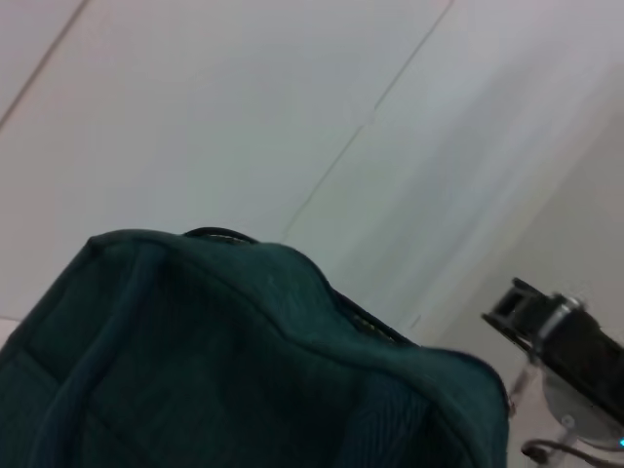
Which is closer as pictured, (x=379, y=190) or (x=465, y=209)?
(x=379, y=190)

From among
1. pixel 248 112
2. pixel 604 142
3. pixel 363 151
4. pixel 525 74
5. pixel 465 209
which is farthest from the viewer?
pixel 604 142

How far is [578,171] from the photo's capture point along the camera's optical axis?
1.46 m

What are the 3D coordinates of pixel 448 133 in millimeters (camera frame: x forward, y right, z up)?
(845, 203, 147)

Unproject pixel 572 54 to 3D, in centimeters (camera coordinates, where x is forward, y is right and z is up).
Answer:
(98.2, 43.7, 30.0)

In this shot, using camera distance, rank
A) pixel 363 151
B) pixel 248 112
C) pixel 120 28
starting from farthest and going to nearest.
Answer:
pixel 363 151 > pixel 248 112 > pixel 120 28

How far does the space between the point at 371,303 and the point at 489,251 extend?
0.45m

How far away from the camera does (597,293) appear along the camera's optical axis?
56.06 inches

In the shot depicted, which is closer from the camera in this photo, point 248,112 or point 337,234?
point 248,112

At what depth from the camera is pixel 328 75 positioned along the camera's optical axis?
1.912 ft

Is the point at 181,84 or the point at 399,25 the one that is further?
the point at 399,25

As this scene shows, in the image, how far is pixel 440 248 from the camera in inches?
43.84

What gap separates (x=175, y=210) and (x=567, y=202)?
119.3 centimetres

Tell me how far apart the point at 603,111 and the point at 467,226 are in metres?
0.45

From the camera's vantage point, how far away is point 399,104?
70.7 cm

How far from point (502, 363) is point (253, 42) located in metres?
1.20

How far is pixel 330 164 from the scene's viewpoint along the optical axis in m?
0.68

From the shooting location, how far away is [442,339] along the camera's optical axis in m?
1.53

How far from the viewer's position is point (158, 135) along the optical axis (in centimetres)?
48.3

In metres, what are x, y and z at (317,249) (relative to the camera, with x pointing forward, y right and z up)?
(0.781, 0.016, -0.016)

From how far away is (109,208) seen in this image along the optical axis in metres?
0.49

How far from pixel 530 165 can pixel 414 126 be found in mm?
521

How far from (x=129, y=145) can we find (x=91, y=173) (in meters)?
0.04
